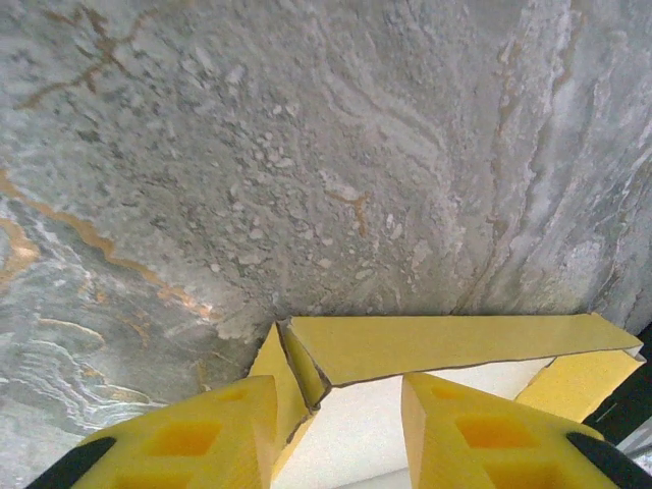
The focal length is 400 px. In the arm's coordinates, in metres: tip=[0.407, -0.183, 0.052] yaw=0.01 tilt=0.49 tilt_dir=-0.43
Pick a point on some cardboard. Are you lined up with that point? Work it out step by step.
Cardboard: at (340, 366)
Going straight down, the gripper lands at: (318, 362)
Gap right in the image ≈ 0.006 m
Gap up in the image ≈ -0.004 m
Image right, in the arm's axes = (cos(yaw), sin(yaw)) = (cos(0.01), sin(0.01)) = (1.000, 0.010)
Image up, in the arm's axes = (-sin(yaw), cos(yaw)) = (-0.010, 1.000)
Move = gap right · image right + gap up · image up = 0.006 · (1.000, 0.010) + (-0.004) · (-0.010, 1.000) = (0.006, -0.004) m
Goal = tip + move = (0.407, -0.183) + (0.006, -0.004) = (0.413, -0.187) m
Distance to move = √(0.006² + (-0.004)²) = 0.007 m
Lined up (within 0.02 m)? 0.007 < 0.02, so yes
